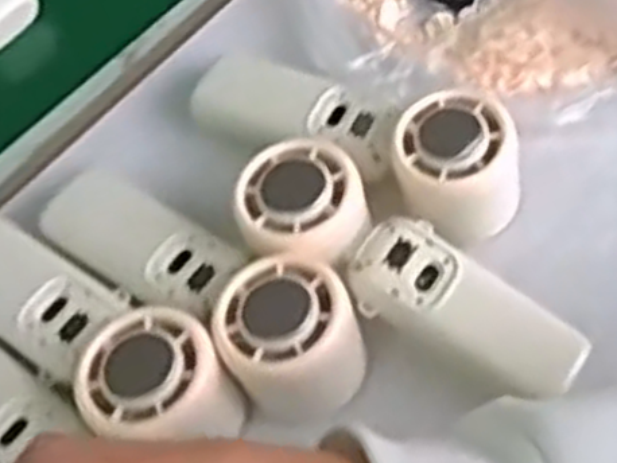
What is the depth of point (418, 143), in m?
0.474
